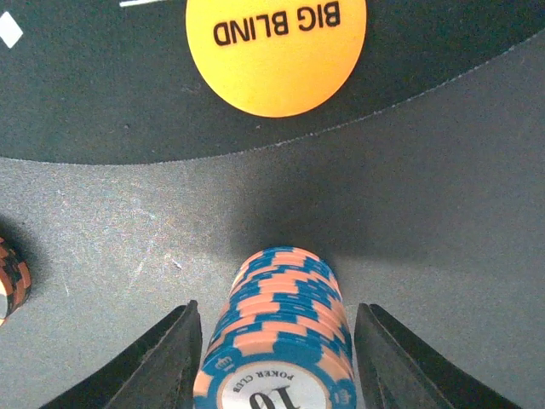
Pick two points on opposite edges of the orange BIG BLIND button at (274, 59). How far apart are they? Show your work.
Actual size ≈ 4.6 cm
Endpoints: (192, 59), (358, 59)
Apparent size = 358 - 192 = 166 px
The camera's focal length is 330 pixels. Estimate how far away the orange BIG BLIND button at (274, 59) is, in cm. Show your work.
Distance = focal length * actual size / apparent size = 330 * 4.6 / 166 = 9.1 cm
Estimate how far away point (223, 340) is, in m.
0.082
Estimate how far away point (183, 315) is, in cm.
8.2
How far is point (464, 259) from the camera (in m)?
0.116
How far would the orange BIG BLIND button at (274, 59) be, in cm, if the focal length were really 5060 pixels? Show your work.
Distance = focal length * actual size / apparent size = 5060 * 4.6 / 166 = 140.2 cm
